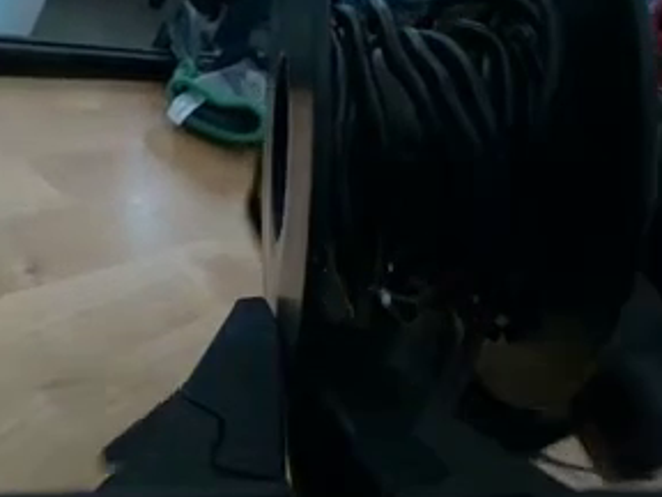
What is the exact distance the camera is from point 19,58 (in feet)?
1.410

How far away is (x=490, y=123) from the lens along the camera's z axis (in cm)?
10.8

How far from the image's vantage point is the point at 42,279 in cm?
28.6

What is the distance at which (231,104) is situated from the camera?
19.63 inches

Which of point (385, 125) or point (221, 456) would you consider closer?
point (221, 456)

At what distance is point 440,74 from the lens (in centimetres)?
10.8

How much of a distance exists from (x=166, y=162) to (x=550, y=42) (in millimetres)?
355

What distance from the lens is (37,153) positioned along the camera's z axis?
0.367 m

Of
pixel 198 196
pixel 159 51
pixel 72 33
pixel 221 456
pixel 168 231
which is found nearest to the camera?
pixel 221 456

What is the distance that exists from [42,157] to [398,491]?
0.347 m

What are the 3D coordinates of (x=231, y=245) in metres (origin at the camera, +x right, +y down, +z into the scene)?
(-0.054, -0.002, 0.394)

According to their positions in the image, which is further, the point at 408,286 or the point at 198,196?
the point at 198,196

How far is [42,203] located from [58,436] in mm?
140

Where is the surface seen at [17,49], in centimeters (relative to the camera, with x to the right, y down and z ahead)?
(-19.2, -12.2, 42.7)

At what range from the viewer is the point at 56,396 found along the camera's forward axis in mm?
239

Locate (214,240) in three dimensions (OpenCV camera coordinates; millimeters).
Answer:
(-62, -4, 388)

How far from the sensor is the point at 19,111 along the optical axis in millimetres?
396

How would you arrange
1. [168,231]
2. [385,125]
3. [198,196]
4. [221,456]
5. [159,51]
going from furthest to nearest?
[159,51]
[198,196]
[168,231]
[385,125]
[221,456]

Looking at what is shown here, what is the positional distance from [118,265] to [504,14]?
0.242 metres

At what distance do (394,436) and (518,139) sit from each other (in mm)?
56

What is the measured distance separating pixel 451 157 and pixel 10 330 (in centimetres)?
19.9

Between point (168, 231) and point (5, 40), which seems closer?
point (168, 231)

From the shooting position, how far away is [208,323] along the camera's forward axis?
322mm
